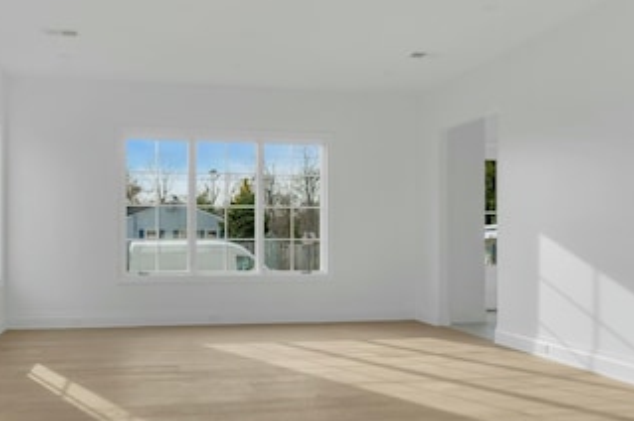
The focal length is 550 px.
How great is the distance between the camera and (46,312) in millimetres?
5859

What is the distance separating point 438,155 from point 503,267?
1.72 meters

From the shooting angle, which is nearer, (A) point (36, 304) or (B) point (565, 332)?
(B) point (565, 332)

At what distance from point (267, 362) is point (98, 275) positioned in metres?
2.63

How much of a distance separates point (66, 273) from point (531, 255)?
15.7ft

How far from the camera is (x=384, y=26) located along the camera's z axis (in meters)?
4.89

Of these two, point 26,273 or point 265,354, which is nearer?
point 265,354

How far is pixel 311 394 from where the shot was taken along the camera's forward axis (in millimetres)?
3635

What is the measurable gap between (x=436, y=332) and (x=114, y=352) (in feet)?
11.4

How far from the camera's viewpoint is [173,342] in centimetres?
523

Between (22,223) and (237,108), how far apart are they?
2.82 meters

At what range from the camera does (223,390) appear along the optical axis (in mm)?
3624

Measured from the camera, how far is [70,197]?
5963 millimetres

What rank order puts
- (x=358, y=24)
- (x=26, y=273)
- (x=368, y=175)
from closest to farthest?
(x=358, y=24), (x=26, y=273), (x=368, y=175)

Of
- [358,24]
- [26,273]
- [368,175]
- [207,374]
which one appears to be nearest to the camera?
[207,374]

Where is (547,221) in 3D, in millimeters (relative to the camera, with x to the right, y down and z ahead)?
(1931, 108, 5078)

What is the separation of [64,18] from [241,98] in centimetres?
262

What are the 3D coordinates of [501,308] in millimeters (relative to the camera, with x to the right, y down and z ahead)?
(1751, 972, 5660)

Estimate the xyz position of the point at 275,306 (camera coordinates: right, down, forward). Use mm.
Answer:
(-540, 1180, 6668)

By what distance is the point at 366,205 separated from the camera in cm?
707

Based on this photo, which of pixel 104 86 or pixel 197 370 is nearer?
pixel 197 370

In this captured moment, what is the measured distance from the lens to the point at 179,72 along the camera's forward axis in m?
5.92

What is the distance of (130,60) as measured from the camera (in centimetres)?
544
